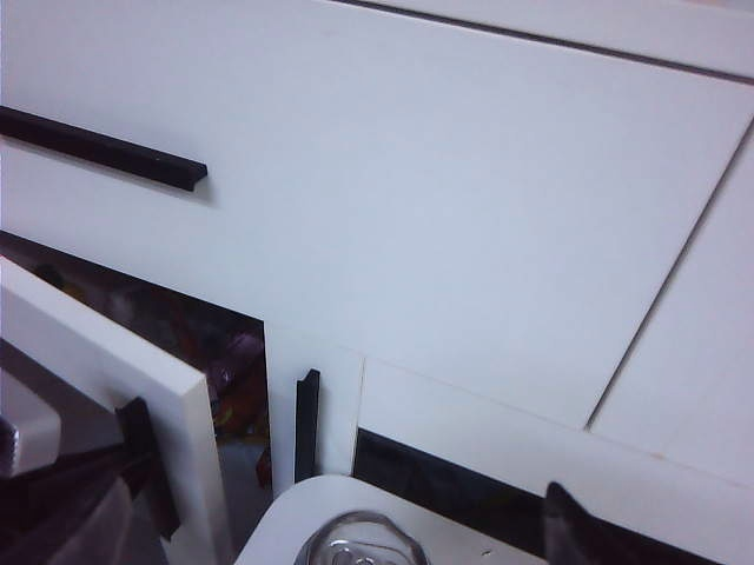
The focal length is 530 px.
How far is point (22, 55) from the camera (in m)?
0.274
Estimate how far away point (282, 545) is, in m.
0.338
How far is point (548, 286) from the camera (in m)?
0.244
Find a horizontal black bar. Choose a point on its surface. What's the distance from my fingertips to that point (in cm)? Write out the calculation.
Where the fingertips would meet: at (333, 489), depth ~ 9.6 cm
Horizontal black bar: at (130, 158), depth ~ 27.2 cm
Forward = object depth - fingertip depth = 27.2 - 9.6 = 17.6 cm
Right of the fingertips ~ -11.9 cm
Down from the fingertips ~ -9.9 cm
Distance = sqrt(forward**2 + right**2 + down**2) = sqrt(17.6**2 + (-11.9)**2 + (-9.9)**2) = 23.4 cm
